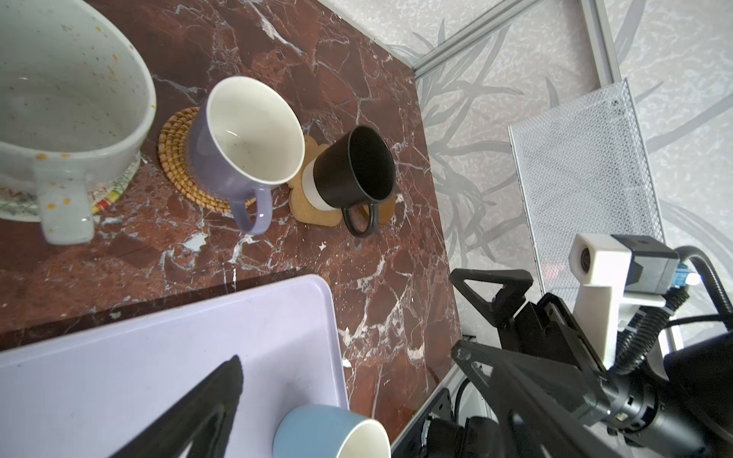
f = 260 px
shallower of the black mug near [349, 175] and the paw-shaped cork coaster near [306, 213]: the black mug
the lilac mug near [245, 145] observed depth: 29.2 centimetres
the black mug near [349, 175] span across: 11.3 centimetres
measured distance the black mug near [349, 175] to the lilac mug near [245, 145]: 12.4 centimetres
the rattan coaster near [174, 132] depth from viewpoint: 25.0 centimetres
